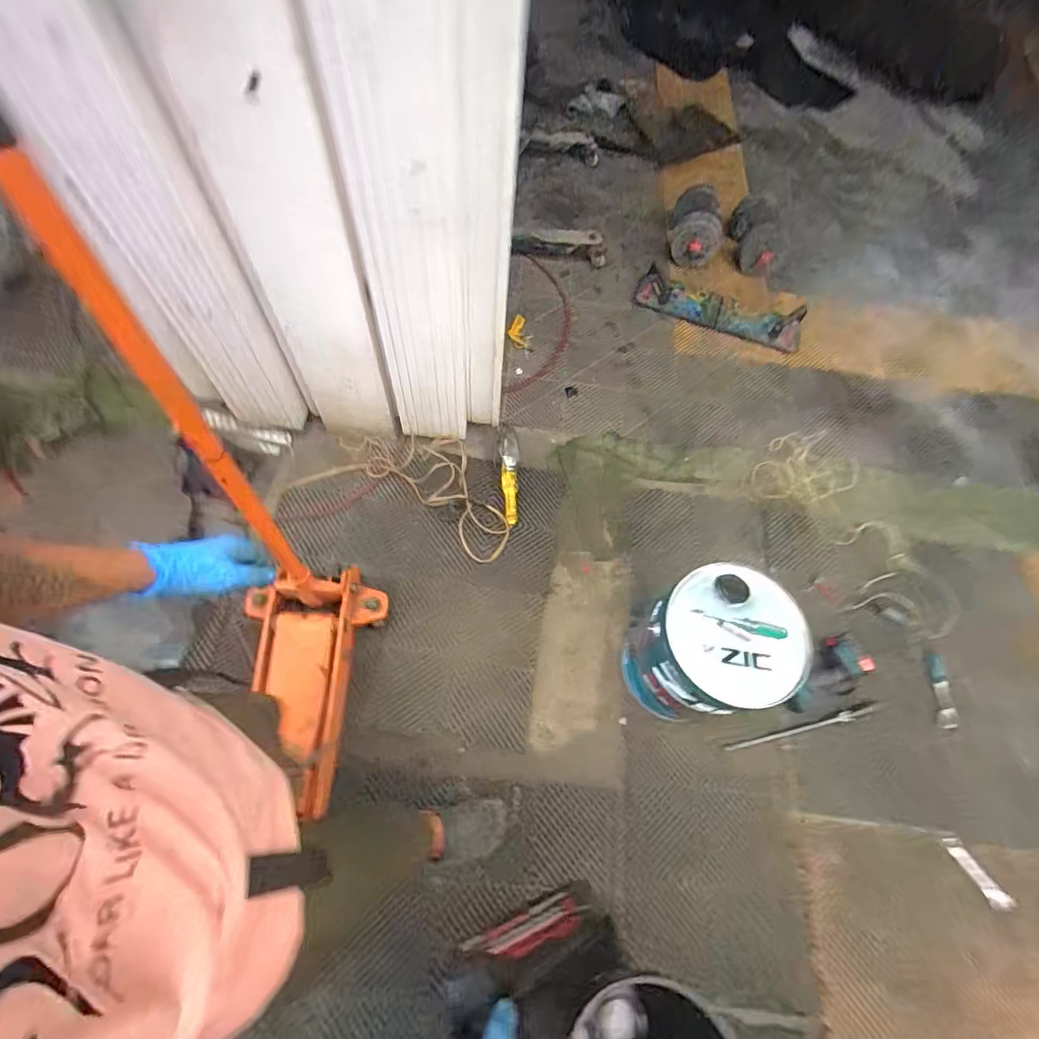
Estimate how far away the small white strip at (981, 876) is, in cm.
120.0
